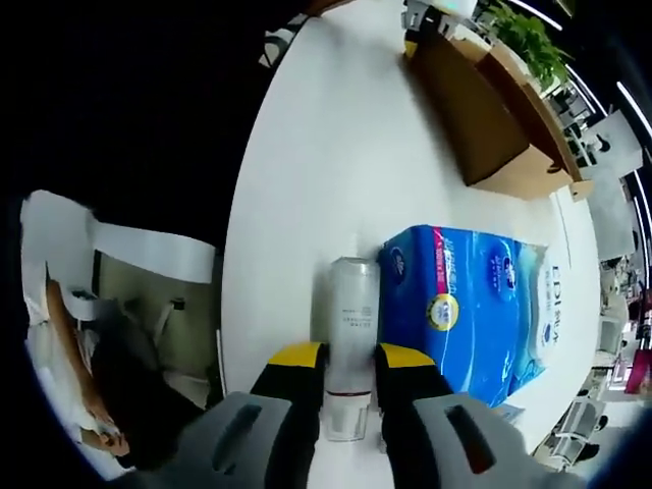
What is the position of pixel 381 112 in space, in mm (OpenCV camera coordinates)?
(43, -145, 193)

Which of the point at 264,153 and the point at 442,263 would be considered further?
the point at 264,153

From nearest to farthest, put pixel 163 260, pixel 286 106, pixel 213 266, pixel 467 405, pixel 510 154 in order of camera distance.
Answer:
pixel 467 405, pixel 510 154, pixel 286 106, pixel 163 260, pixel 213 266

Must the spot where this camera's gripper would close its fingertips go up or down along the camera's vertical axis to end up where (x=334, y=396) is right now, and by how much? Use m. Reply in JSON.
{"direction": "down", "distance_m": 0.031}

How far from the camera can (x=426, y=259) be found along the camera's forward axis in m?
0.10

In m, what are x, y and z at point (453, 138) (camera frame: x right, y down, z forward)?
(0.132, -0.130, 0.203)

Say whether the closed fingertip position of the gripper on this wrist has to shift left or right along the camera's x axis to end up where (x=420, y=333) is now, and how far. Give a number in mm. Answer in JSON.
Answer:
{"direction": "right", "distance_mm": 30}

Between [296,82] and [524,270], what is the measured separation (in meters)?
0.28

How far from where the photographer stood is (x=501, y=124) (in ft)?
0.43

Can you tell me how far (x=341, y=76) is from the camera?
0.20 metres

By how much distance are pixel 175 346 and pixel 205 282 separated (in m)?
0.83

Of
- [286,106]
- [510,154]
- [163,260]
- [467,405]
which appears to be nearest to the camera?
[467,405]

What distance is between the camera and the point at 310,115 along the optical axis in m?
0.17

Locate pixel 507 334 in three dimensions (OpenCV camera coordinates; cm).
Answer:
(11.2, 5.8, 10.3)

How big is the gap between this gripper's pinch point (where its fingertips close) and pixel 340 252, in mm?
60

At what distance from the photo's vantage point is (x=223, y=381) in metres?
0.12

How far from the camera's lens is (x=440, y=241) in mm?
106

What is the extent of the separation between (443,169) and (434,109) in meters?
0.10

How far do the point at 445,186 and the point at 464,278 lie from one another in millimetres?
122

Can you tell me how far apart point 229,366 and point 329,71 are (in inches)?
12.31

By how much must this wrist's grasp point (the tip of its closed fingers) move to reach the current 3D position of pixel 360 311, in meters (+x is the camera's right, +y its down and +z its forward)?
(-0.001, -0.022, -0.017)

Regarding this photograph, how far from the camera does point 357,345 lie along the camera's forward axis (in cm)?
10.5

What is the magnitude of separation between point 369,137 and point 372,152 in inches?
0.74

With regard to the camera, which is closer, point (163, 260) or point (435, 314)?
point (435, 314)

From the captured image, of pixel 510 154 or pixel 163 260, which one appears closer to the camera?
pixel 510 154

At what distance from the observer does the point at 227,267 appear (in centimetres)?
13.3

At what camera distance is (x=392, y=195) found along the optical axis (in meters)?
0.17
